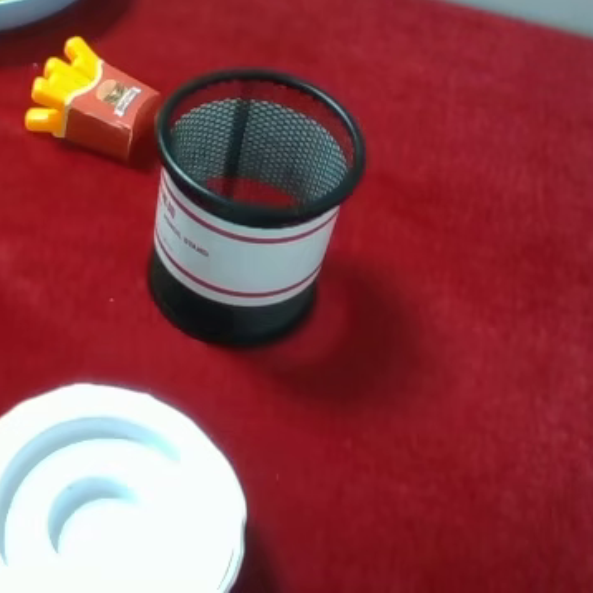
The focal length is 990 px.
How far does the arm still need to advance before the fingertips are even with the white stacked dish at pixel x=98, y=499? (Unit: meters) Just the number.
0.207
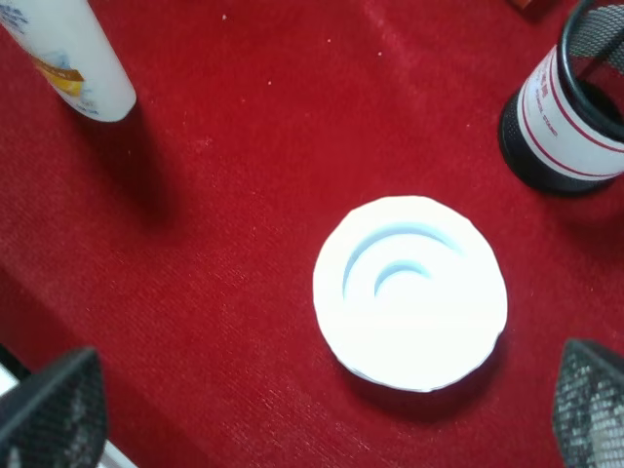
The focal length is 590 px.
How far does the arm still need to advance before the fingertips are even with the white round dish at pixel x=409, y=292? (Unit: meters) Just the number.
0.196
